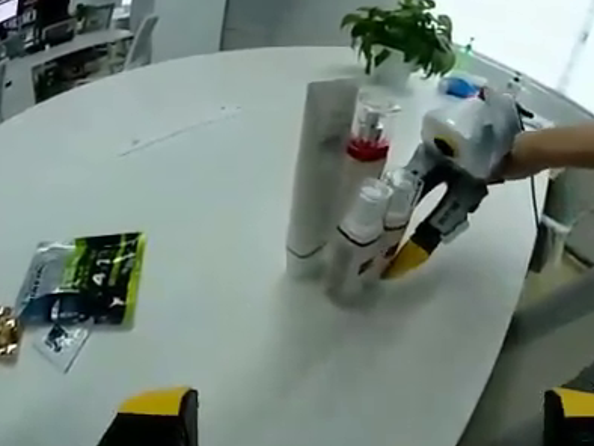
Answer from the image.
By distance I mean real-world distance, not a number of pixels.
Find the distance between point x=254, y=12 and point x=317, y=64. 263.2 centimetres
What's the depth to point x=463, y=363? 24.7 centimetres
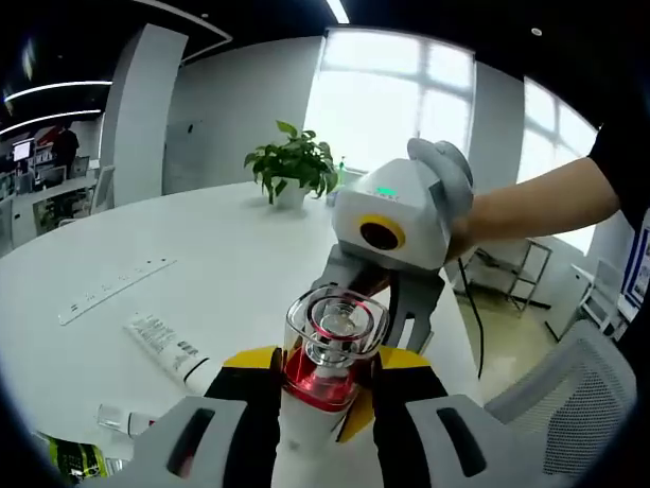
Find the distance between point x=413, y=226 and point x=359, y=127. 243.4 centimetres
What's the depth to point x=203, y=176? 279.4 centimetres
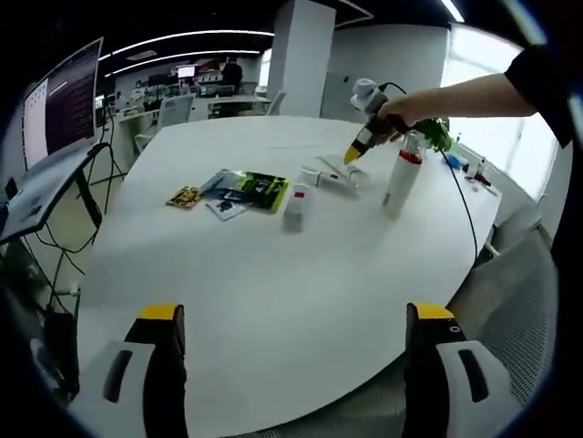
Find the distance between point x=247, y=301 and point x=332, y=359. 10.9 centimetres
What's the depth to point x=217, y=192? 33.7 centimetres
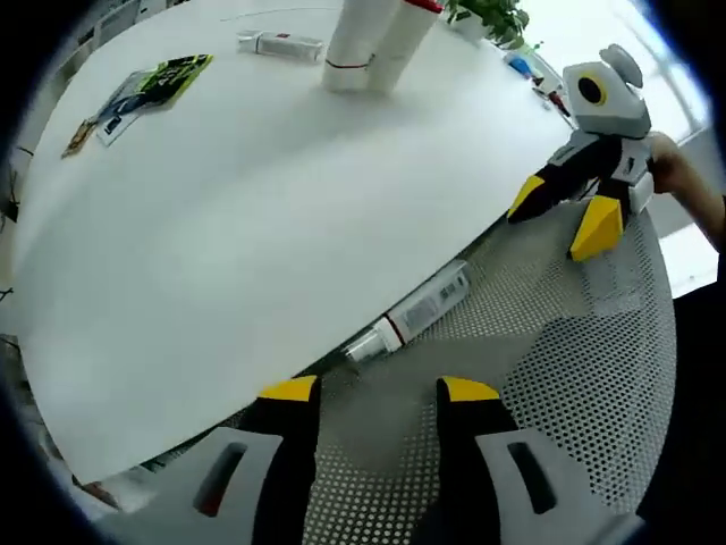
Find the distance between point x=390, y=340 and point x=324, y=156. 14.7 centimetres
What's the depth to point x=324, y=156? 17.2 centimetres
